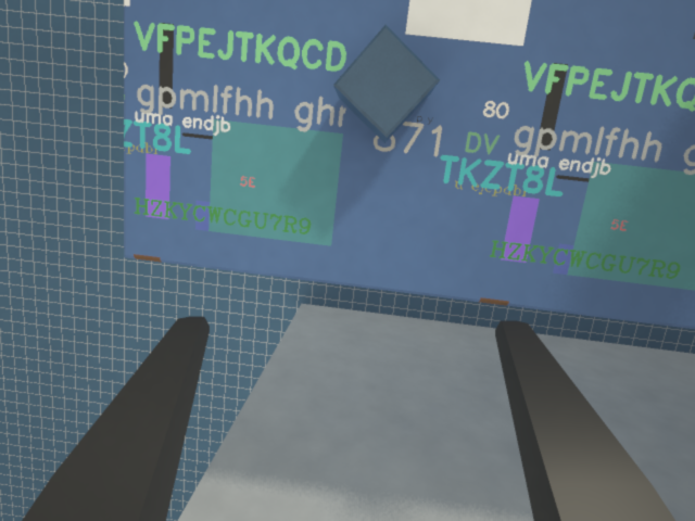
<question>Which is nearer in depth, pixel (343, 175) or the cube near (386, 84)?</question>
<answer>cube near (386, 84)</answer>
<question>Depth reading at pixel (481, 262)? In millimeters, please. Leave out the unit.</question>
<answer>218</answer>
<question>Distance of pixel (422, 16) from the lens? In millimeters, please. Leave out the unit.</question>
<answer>196</answer>
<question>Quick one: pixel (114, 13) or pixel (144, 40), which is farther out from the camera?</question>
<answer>pixel (114, 13)</answer>
